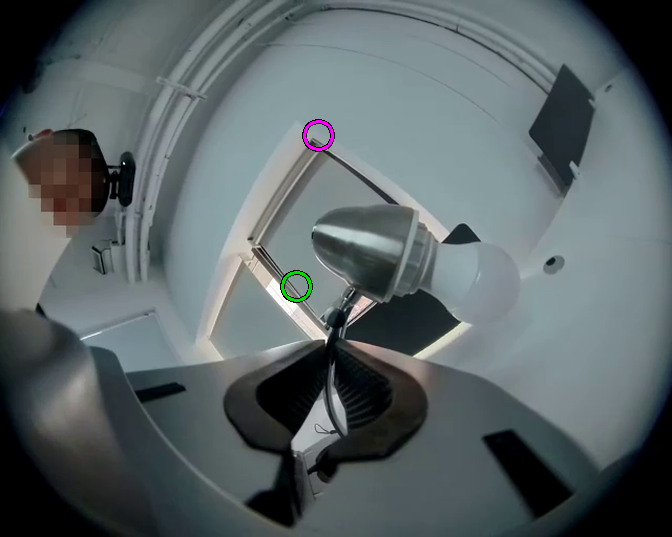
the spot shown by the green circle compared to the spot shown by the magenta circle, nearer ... spot shown by the magenta circle
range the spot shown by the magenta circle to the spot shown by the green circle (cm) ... 80
